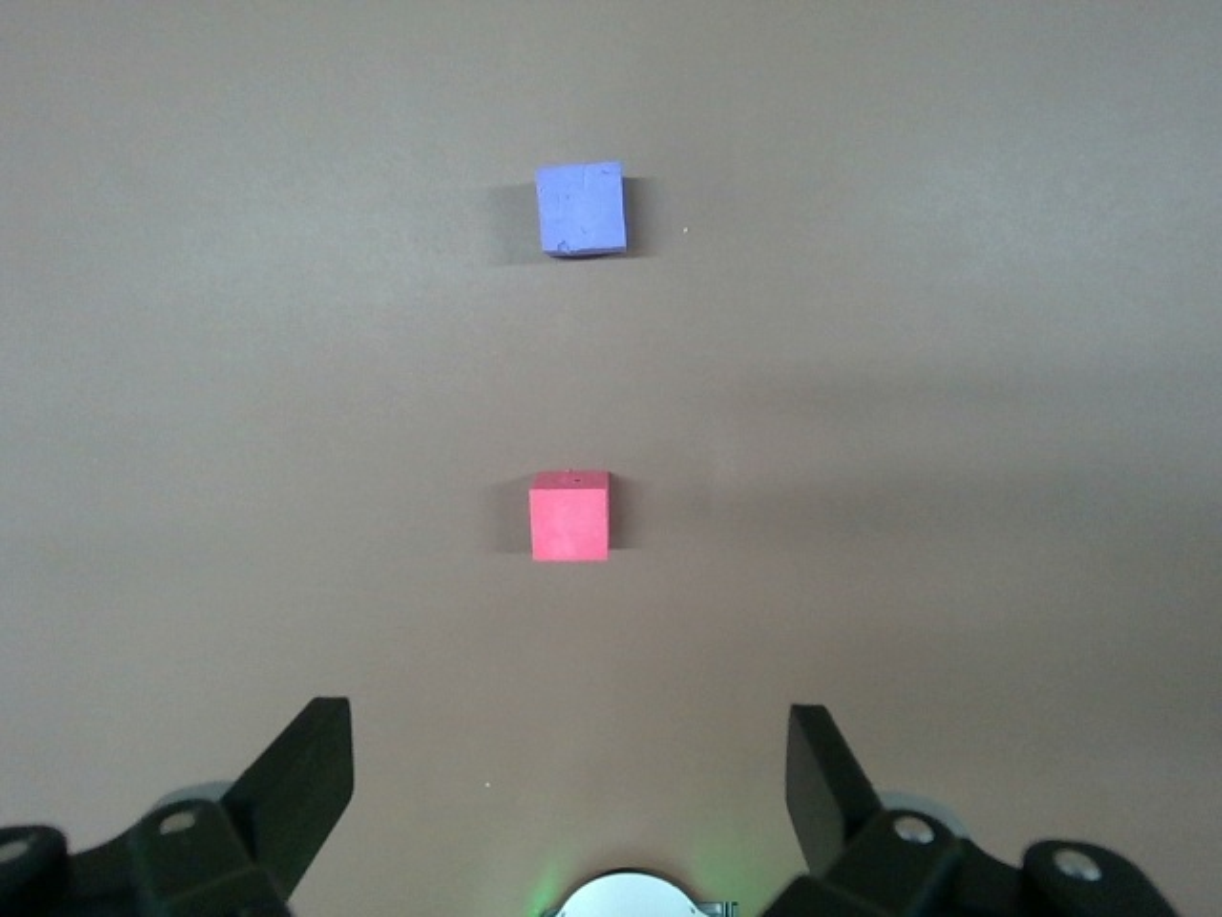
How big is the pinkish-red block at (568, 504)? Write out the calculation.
Real size ≈ 7.4 cm
Edges: (568, 470), (568, 560)
Apparent size = 560 − 470 = 90 px
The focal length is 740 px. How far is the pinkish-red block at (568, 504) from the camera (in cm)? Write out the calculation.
Distance = focal length × real size ÷ apparent size = 740 × 7.4 ÷ 90 = 60.8 cm
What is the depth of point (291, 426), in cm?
62.8
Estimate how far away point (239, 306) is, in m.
0.607
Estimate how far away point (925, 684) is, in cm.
67.3
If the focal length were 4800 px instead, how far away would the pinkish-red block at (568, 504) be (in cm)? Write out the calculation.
Distance = focal length × real size ÷ apparent size = 4800 × 7.4 ÷ 90 = 394.7 cm
